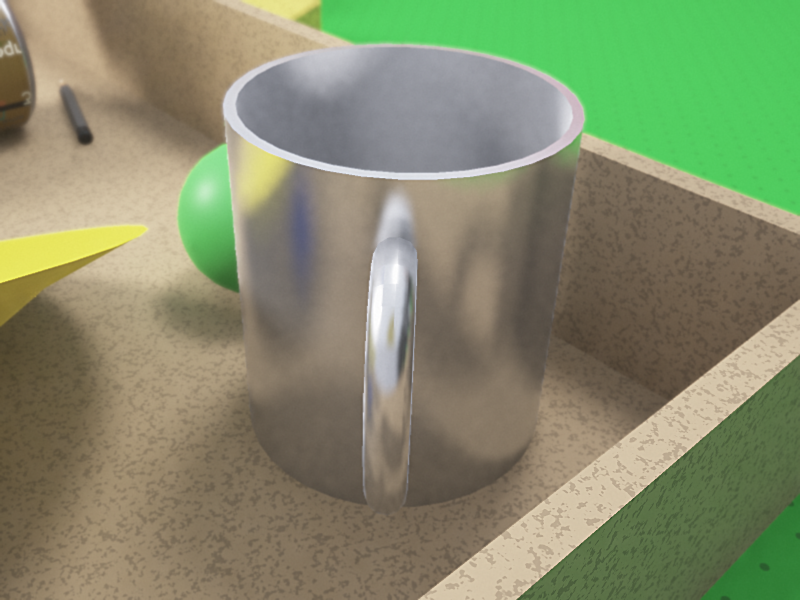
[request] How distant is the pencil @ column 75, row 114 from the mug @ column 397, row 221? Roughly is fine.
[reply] 31 centimeters
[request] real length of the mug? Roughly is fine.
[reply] 13 centimeters
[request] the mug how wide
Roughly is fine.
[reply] 9 centimeters
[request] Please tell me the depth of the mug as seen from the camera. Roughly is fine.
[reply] 19 centimeters
